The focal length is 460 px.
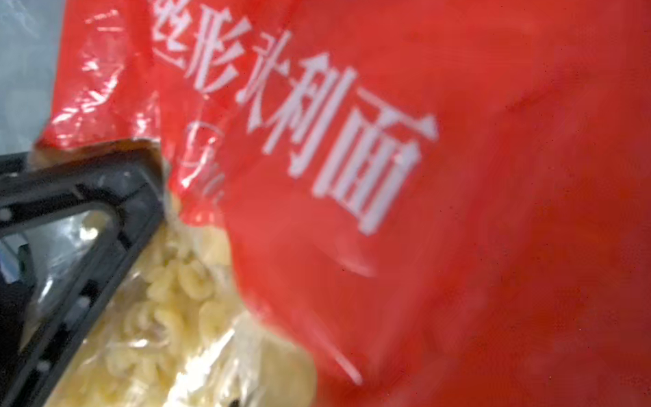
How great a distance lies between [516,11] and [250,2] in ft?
0.15

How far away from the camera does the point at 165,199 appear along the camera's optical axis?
0.10m

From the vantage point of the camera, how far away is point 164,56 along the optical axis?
0.09m

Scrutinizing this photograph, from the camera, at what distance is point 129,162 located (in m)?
0.10

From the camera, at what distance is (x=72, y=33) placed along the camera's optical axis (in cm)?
10.0

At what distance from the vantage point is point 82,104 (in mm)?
101

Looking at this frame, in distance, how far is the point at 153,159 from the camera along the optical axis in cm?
10.1

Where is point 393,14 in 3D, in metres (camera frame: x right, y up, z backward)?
(0.010, 0.027, -0.069)

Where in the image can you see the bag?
(515,118)

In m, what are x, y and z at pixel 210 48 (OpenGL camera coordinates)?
(-0.023, 0.029, -0.086)

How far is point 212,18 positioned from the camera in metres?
0.09

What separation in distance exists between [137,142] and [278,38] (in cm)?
4.4

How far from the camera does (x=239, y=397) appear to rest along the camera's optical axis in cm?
8.9

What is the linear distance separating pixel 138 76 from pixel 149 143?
0.01m
